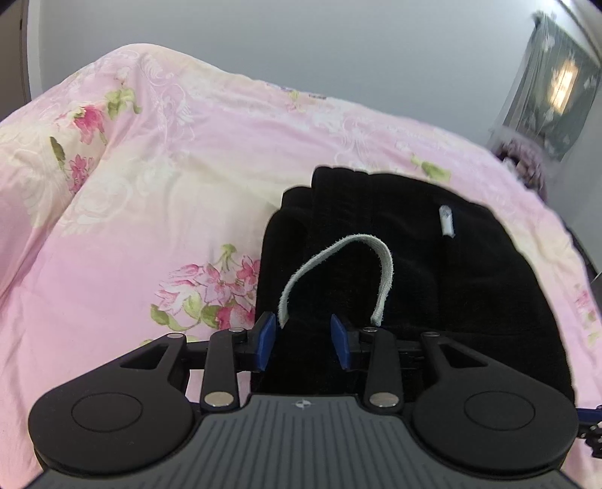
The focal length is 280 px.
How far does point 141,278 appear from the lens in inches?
8.74

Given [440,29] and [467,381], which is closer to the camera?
[467,381]

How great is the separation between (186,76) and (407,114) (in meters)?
1.491

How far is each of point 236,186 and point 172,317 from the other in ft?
0.583

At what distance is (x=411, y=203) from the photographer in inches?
8.67

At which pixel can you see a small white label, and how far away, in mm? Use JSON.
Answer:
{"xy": [446, 222], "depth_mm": 218}

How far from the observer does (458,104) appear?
1.461 metres

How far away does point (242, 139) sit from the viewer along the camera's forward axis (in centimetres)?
39.8

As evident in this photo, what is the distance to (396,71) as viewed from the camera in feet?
4.323

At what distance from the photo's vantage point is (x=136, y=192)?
0.281 metres

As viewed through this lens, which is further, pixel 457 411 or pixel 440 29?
pixel 440 29

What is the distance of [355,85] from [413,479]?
5.635 ft

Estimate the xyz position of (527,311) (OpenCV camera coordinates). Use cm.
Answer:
(20.4, 5.3, 18.6)

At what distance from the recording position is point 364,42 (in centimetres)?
119.3

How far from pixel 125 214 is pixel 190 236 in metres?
0.085

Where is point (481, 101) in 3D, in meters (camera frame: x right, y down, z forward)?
(1.243, -1.034, 1.422)

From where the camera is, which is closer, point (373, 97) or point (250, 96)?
point (250, 96)

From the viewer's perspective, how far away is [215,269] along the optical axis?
0.246 meters
